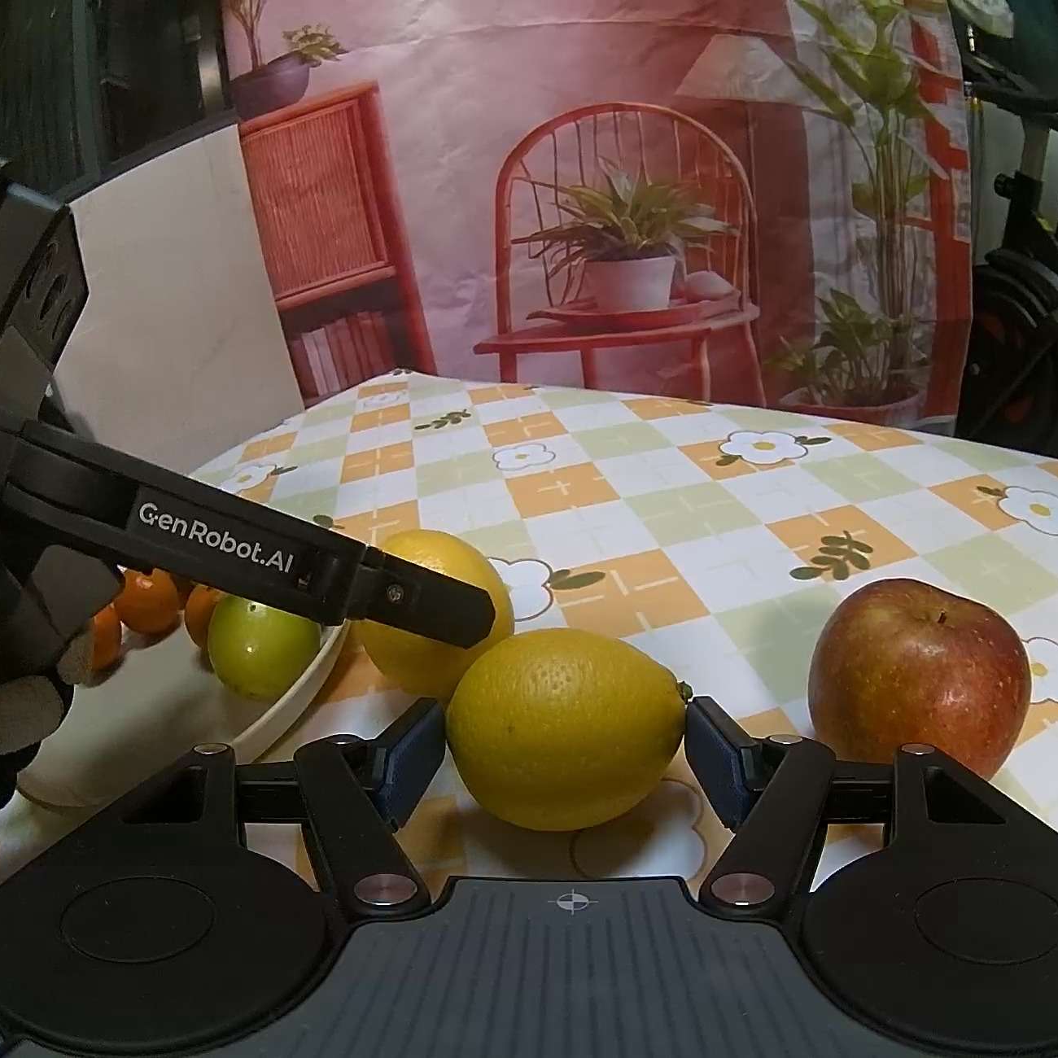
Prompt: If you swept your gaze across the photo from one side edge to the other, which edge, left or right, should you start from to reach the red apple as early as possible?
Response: right

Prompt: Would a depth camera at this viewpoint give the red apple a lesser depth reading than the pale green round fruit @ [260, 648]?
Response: yes

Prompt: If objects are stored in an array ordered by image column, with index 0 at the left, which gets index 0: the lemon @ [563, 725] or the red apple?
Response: the lemon

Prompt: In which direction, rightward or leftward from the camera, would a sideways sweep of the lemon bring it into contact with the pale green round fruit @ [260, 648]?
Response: leftward

